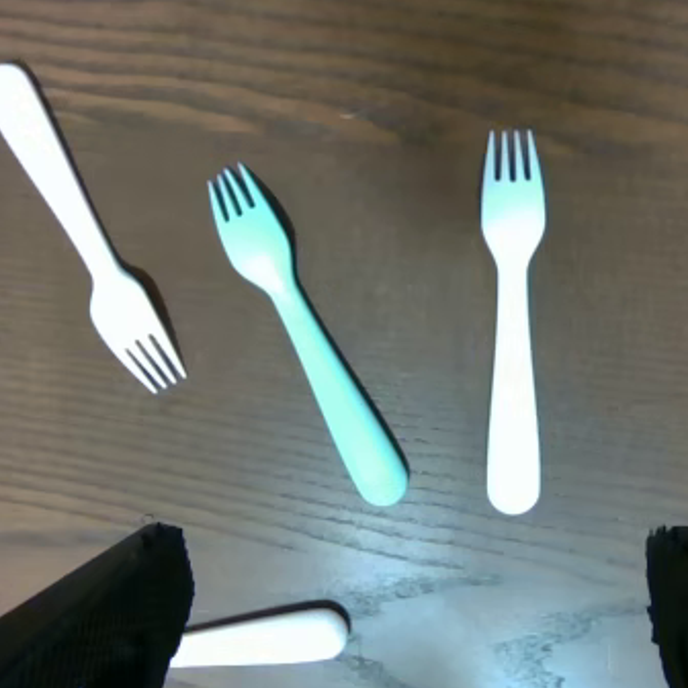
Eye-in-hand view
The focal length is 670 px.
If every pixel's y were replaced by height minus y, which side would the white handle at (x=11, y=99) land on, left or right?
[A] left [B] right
A
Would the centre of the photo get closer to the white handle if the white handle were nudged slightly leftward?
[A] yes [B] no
B
